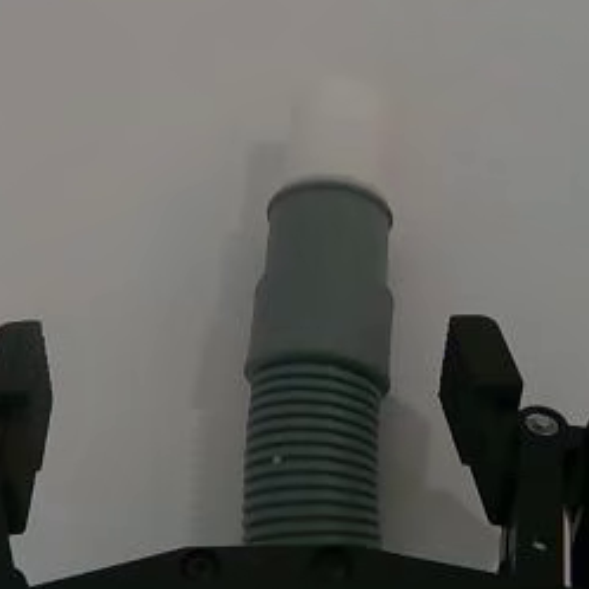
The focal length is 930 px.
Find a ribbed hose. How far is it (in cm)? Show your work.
Pixel: (311, 438)
Opposite edges: (247, 358), (389, 365)
Apparent size = √((389 - 247)² + (365 - 358)²) = 142 px
Actual size ≈ 2.5 cm
Distance from the camera = focal length · actual size / apparent size = 930 · 2.5 / 142 = 16.4 cm
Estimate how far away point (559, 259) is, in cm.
19.0
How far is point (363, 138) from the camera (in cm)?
19.2
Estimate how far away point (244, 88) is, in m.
0.232
